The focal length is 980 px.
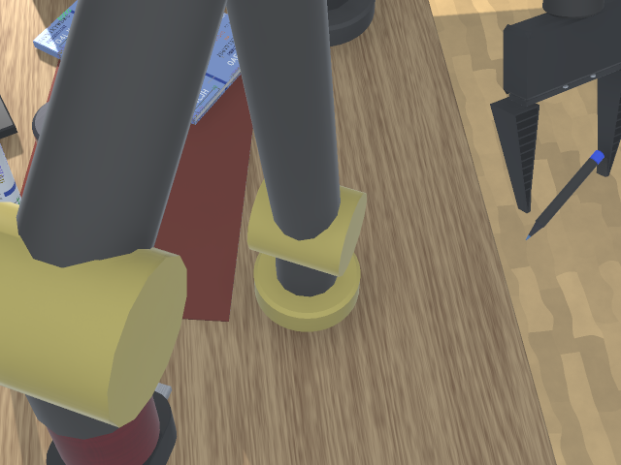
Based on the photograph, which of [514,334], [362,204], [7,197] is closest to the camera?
[7,197]

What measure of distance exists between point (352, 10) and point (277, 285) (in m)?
0.407

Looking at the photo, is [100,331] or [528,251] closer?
[100,331]

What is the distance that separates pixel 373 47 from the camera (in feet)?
4.007

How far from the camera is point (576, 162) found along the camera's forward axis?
1967 mm

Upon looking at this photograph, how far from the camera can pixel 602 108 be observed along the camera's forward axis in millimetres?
949

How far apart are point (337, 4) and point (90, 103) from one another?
0.825 meters

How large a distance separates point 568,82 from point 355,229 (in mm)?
232

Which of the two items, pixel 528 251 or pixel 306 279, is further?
pixel 528 251

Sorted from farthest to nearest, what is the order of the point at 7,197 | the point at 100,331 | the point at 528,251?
the point at 528,251, the point at 7,197, the point at 100,331

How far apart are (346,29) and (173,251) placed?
365 mm

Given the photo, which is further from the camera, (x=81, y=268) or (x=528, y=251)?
(x=528, y=251)

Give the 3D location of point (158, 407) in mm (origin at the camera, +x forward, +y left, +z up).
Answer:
(574, 89, -102)

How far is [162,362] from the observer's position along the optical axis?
48.1 centimetres

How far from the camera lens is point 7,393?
0.950 metres

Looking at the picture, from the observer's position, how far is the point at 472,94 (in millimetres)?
2068

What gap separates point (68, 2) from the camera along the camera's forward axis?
1.262 metres

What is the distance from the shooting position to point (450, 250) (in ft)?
3.446

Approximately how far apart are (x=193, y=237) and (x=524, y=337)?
2.851ft

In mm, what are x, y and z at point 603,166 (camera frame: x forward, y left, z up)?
(973, -289, 66)

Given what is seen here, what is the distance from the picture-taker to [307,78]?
651 mm

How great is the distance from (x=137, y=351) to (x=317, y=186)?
37.7cm

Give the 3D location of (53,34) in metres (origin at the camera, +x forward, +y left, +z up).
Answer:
(1.211, 0.316, 0.244)
